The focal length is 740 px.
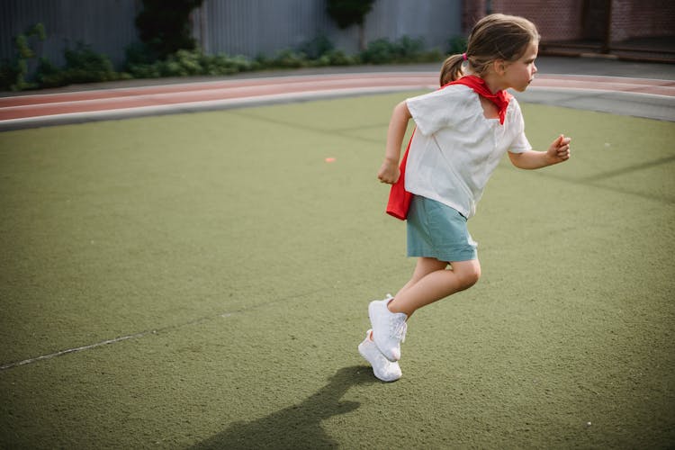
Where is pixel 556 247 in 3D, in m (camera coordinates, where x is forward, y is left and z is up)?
(4.72, -1.40, -0.15)

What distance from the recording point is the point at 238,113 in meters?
10.4

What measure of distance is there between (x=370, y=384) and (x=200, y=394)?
0.69m

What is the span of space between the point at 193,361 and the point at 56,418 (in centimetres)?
63

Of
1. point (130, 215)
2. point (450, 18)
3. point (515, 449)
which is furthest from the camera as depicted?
point (450, 18)

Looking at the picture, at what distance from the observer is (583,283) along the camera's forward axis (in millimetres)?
4117

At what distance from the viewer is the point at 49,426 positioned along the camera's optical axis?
8.96 ft

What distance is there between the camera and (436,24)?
68.9ft

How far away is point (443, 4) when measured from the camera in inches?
827

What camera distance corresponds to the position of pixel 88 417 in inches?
110

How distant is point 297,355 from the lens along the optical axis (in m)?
3.28

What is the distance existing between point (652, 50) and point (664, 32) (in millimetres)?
10330

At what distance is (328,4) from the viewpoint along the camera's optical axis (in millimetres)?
18719

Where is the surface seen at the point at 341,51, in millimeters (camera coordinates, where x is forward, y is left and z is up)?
(18484, -101, 4334)

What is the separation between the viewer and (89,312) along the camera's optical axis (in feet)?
12.3

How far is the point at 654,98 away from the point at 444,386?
31.4ft

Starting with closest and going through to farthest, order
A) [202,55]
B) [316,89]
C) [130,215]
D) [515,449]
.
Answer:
[515,449] → [130,215] → [316,89] → [202,55]

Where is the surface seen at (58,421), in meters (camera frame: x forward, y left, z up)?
(2.76, 1.04, -0.73)

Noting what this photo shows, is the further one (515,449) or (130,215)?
(130,215)

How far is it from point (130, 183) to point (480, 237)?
317 centimetres

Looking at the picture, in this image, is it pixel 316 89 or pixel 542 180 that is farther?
pixel 316 89

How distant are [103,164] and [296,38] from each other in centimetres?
1213

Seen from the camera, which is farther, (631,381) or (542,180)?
(542,180)
